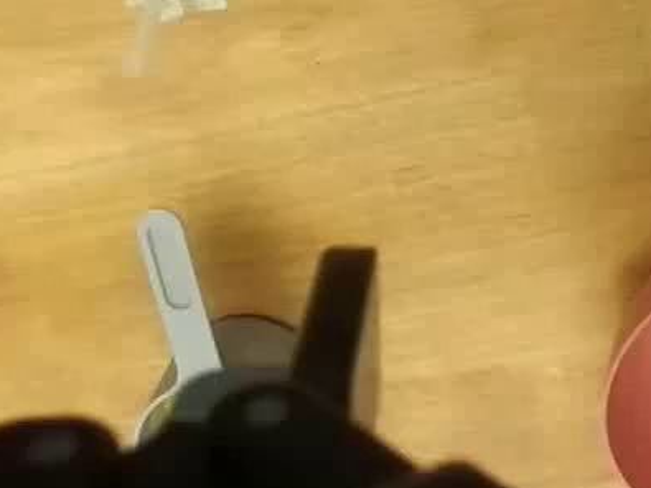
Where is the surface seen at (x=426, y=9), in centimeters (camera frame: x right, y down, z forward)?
(4.1, -9.6, 48.5)

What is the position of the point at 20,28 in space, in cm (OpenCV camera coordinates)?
(-12.5, -9.0, 51.7)

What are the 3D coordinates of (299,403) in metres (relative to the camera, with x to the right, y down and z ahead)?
(-0.002, 0.015, 0.119)

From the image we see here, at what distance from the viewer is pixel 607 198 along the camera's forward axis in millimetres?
525

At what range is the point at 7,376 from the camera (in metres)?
0.630

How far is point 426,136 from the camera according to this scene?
519 millimetres

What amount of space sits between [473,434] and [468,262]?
0.105 metres

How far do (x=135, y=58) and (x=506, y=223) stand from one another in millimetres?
175

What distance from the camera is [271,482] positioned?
0.356ft

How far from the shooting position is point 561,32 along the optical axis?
0.483 m

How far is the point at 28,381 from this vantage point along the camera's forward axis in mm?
630

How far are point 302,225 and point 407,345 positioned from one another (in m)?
0.082

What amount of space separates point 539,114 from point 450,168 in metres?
0.047

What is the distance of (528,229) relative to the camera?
1.770 feet

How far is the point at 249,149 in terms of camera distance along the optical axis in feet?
1.753

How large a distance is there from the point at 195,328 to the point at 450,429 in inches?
6.34

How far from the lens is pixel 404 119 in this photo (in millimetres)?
516

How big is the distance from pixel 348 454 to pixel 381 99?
16.12 inches
